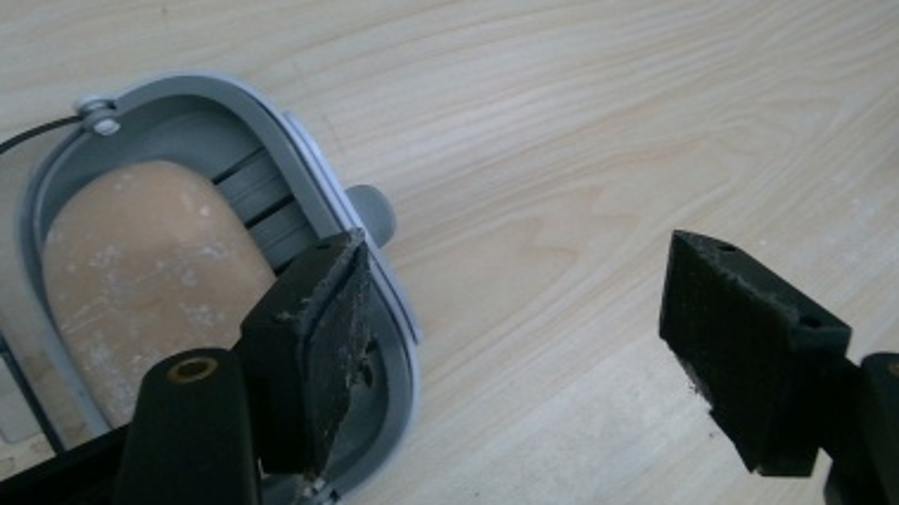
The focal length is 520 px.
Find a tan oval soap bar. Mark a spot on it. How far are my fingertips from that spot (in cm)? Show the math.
Where the fingertips would meet: pixel (518, 264), depth ≈ 11.2 cm
Tan oval soap bar: pixel (155, 269), depth ≈ 12.6 cm
Ahead = object depth − fingertip depth = 12.6 − 11.2 = 1.4 cm
Right of the fingertips ≈ -8.8 cm
Down from the fingertips ≈ 0.2 cm
Distance = √(ahead² + right² + down²) = √(1.4² + (-8.8)² + 0.2²) = 8.9 cm
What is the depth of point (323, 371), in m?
0.07
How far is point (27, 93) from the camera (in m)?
0.17
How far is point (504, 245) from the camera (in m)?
0.23
